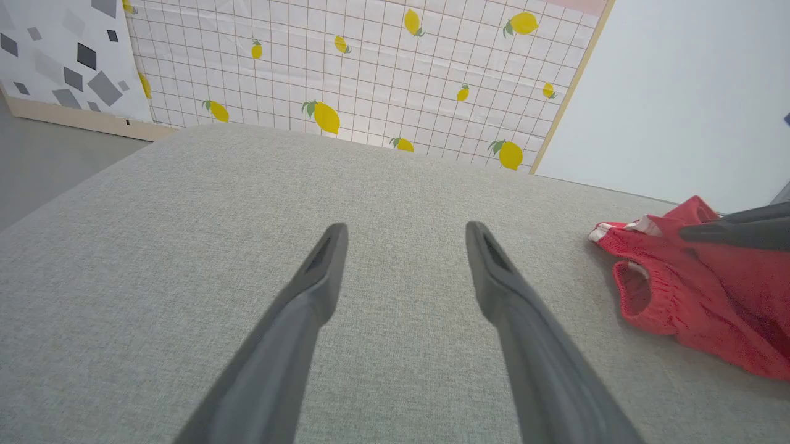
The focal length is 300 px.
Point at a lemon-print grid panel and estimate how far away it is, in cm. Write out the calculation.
Position in the image: (370, 68)
Opposite edges: (150, 85), (573, 85)
Size in the image = 573 - 150 = 423 px
Real size ~ 124.0 cm
Distance from the camera = focal length * real size / size in the image = 300 * 124.0 / 423 = 87.9 cm
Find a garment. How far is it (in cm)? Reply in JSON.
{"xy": [679, 290], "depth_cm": 21.2}
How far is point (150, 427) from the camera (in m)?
0.138
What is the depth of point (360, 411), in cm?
15.8
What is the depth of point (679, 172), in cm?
110.2
